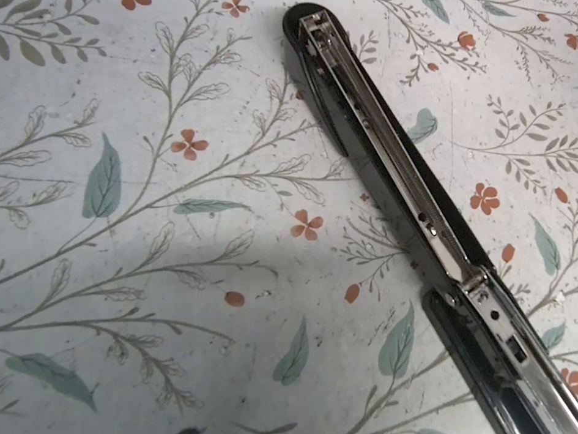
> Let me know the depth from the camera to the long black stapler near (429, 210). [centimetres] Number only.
17.0
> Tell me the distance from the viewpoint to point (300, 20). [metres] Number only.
0.194
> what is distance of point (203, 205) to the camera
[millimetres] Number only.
199
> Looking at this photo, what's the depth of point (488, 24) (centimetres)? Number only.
23.1
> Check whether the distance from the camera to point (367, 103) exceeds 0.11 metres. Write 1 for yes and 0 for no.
1
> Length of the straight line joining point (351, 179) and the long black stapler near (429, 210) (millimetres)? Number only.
46
